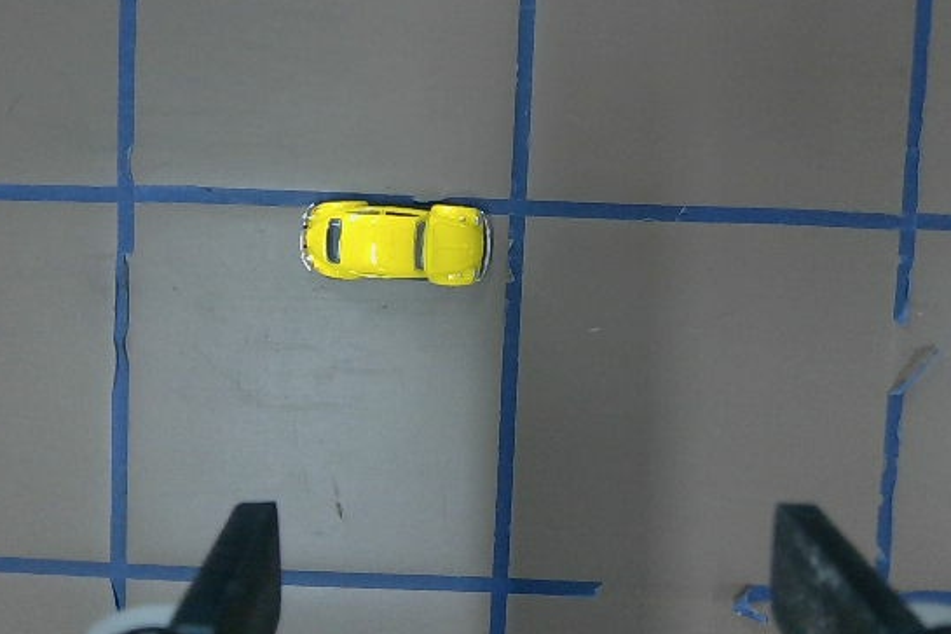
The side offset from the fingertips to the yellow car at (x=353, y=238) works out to 0.074 meters to the left.
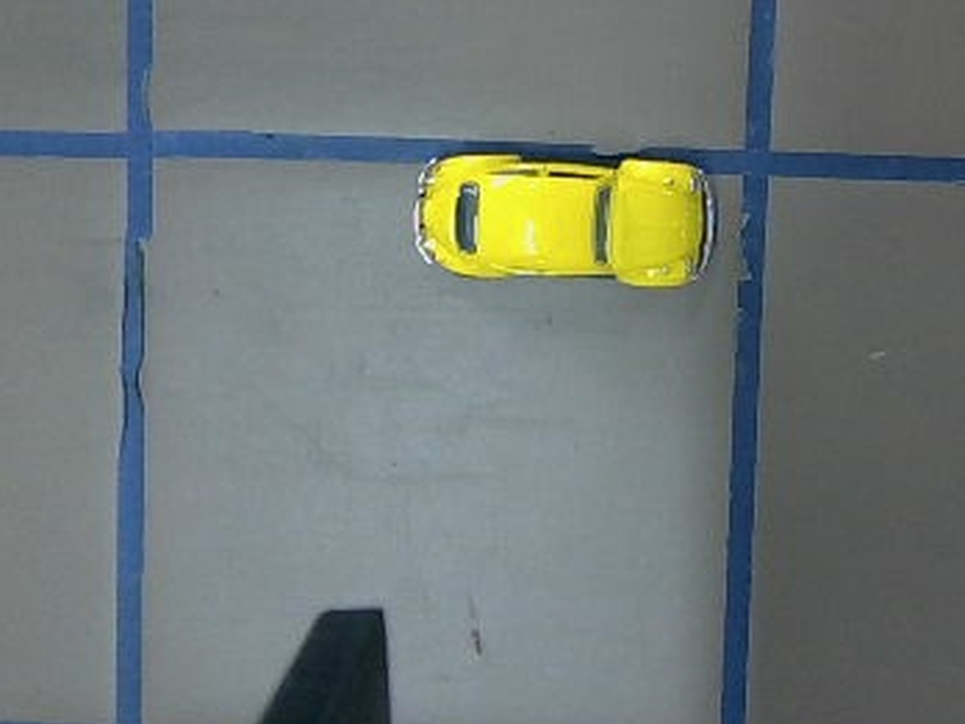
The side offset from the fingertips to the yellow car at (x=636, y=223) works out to 0.027 meters to the left.
